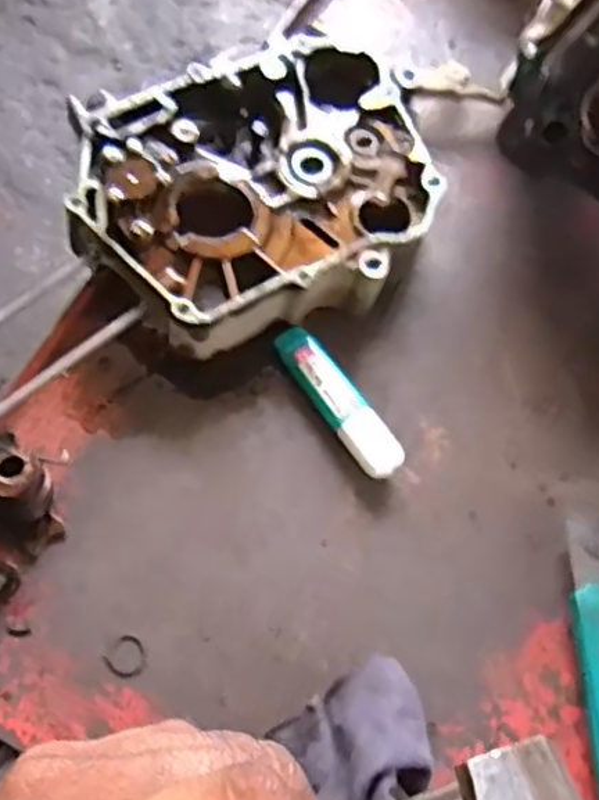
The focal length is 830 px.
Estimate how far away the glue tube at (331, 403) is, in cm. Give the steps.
Edge pixels: (284, 331), (395, 474)
True span ~ 10.7 cm
Apparent span = sqrt((395 - 284)**2 + (474 - 331)**2) = 181 px
Distance = focal length * true span / apparent span = 830 * 10.7 / 181 = 49.1 cm
